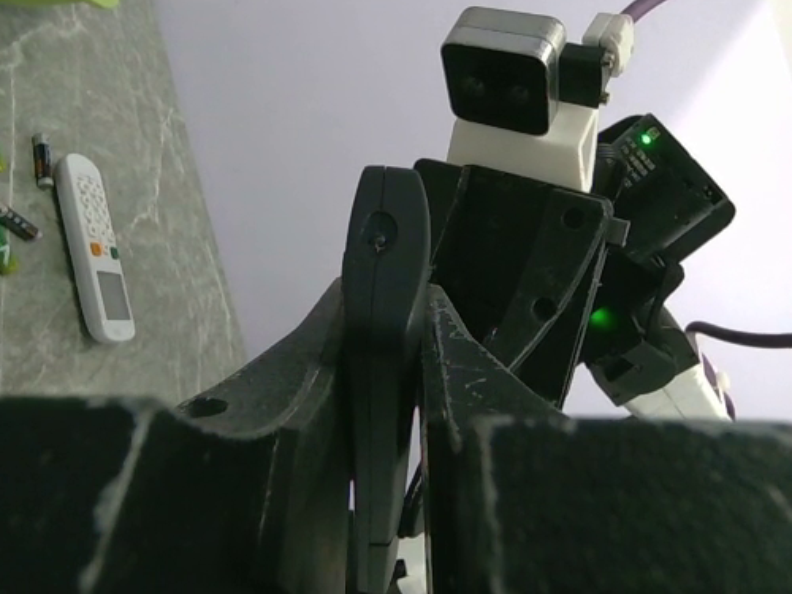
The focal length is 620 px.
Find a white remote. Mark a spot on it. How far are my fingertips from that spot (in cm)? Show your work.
Where the fingertips would meet: pixel (394, 294), depth ≈ 14.9 cm
White remote: pixel (78, 178), depth ≈ 45.4 cm
Ahead = object depth - fingertip depth = 45.4 - 14.9 = 30.5 cm
Right of the fingertips ≈ -24.6 cm
Down from the fingertips ≈ -4.9 cm
Straight-line distance = sqrt(ahead^2 + right^2 + down^2) = sqrt(30.5^2 + (-24.6)^2 + (-4.9)^2) = 39.5 cm
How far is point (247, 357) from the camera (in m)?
0.81
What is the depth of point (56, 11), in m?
0.55
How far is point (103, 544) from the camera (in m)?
0.03
